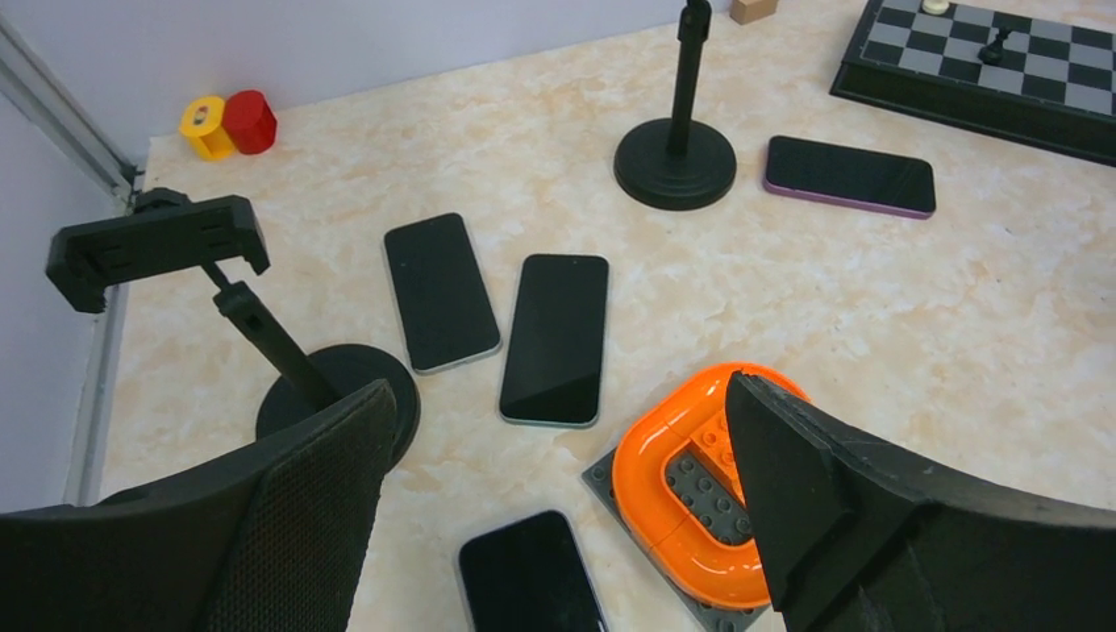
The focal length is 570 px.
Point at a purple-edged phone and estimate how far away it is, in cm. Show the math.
Location: (846, 177)
Endpoints: (768, 162), (934, 191)
Size in the image = √((934 − 768)² + (191 − 162)²) = 169 px
Actual size ≈ 14.5 cm
Depth = focal length × actual size / size in the image = 570 × 14.5 / 169 = 48.9 cm
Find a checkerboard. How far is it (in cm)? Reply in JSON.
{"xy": [1056, 69], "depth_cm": 53.6}
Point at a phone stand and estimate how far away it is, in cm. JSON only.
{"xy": [675, 157], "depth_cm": 51.6}
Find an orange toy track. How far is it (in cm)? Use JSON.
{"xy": [715, 569], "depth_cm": 31.7}
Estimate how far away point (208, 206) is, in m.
0.234
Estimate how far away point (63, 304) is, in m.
0.483
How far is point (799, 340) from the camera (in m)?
0.428
